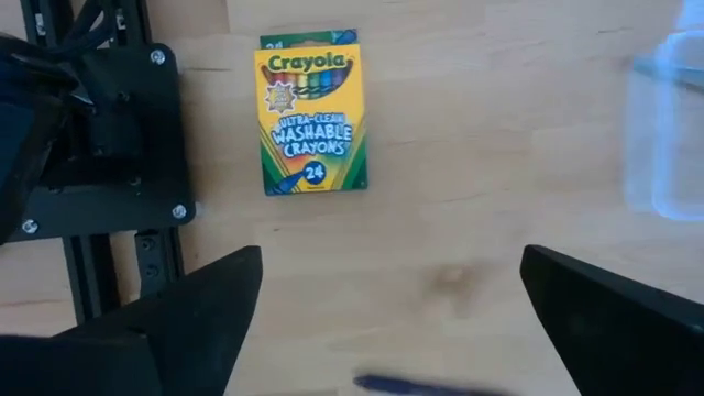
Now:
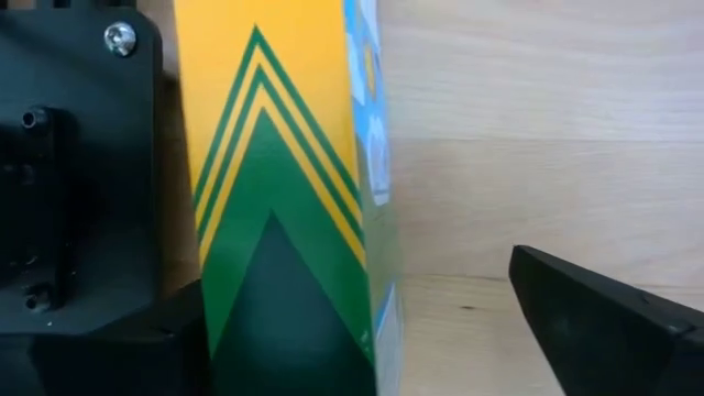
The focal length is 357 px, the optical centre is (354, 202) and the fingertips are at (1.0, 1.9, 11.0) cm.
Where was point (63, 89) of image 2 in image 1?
[132, 81]
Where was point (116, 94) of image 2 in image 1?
[154, 80]
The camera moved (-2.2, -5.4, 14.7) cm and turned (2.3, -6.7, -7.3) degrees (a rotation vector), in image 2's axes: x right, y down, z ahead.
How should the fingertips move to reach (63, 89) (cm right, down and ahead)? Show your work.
Same point in image 1: (132, 81)
Lens distortion: small
Without the rotation = (132, 81) rotated by (-2.3, 6.7, 7.3) degrees = (203, 81)
Shift in x = 203 - 63 = 140 px
Pixels from centre = 203 - 354 = -151 px
Depth = (focal length * move right - pixels from centre * move ahead) / shift = (357 * (-2.2) - (-151) * 14.7) / 140 = (-785.4 - (-2219.7)) / 140 = 1434.3 / 140 = 10.2 cm
Right of the camera = (x - centre x) * depth / focal length = (63 - 354) * 10.2 / 357 = -8.3 cm
Down from the camera = (y - centre y) * depth / focal length = (89 - 202) * 10.2 / 357 = -3.2 cm
Offset = (right, down, depth) - fingertips = (-8.3, -3.2, 10.2) - (1.0, 1.9, 11.0) = (-9.3, -5.1, -0.8) cm
Would the fingertips close on that exact spot? no
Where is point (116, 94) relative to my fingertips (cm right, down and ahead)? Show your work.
Same point in image 1: (154, 80)
Lens distortion: small
Without the rotation = (154, 80) rotated by (-2.3, 6.7, 7.3) degrees = (223, 82)
Shift in x = 223 - 116 = 107 px
Pixels from centre = 223 - 354 = -131 px
Depth = (focal length * move right - pixels from centre * move ahead) / shift = (357 * (-2.2) - (-131) * 14.7) / 107 = (-785.4 - (-1925.7)) / 107 = 1140.3 / 107 = 10.7 cm
Right of the camera ~ -7.3 cm
Down from the camera ~ -3.3 cm
Offset = (right, down, depth) - fingertips = (-7.3, -3.3, 10.7) - (1.0, 1.9, 11.0) = (-8.3, -5.2, -0.3) cm
Would the fingertips close on that exact spot? no
